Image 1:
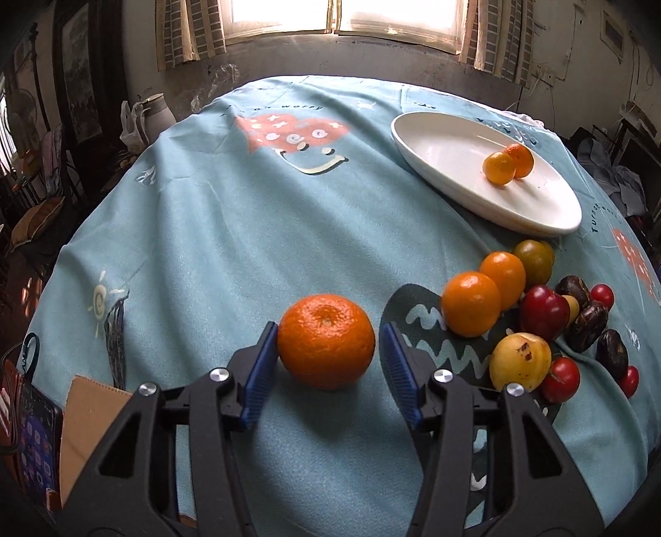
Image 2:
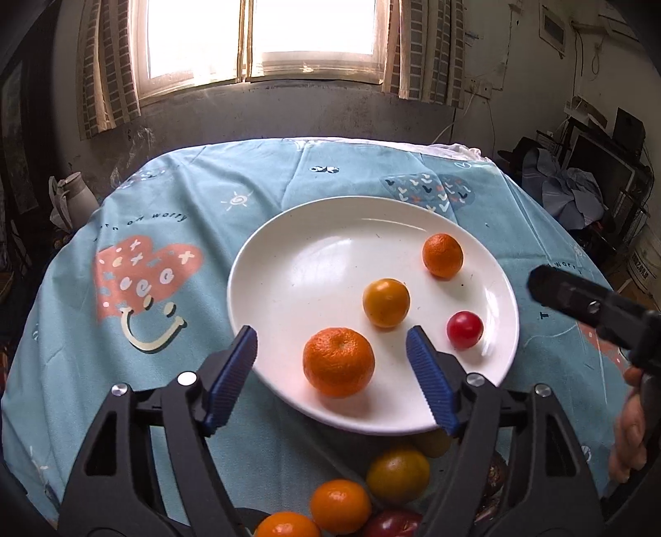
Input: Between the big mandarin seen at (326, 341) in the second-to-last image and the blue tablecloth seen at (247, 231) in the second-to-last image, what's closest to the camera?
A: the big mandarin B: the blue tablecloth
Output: A: the big mandarin
